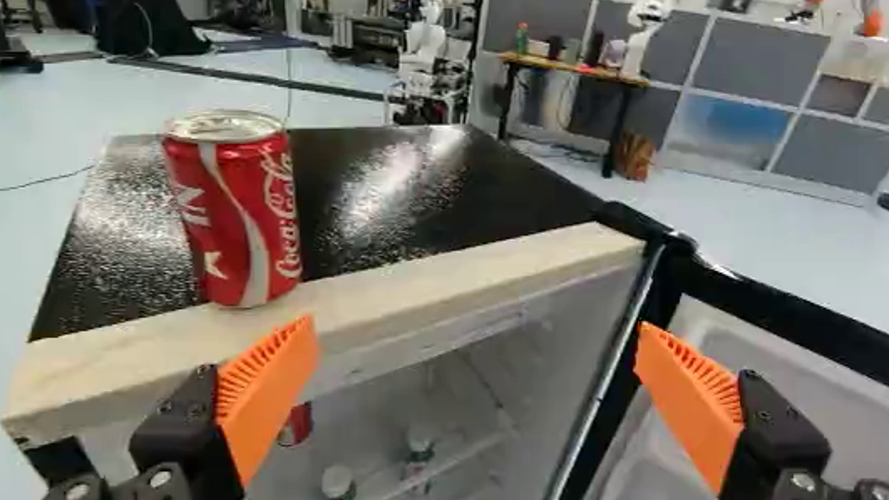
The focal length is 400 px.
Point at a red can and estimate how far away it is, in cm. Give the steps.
Position in the image: (233, 216)
Edges: (223, 111), (242, 306)
Size in pixels = sqrt((242 - 223)^2 + (306 - 111)^2) = 196 px
Actual size ≈ 10.7 cm
Distance from the camera = focal length * actual size / size in pixels = 400 * 10.7 / 196 = 21.8 cm
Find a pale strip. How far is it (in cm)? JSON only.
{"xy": [481, 300], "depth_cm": 29.2}
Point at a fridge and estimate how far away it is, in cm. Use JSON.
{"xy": [416, 183], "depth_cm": 43.6}
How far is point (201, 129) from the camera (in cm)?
19.6
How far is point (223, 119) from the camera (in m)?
0.21
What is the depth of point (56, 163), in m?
2.02
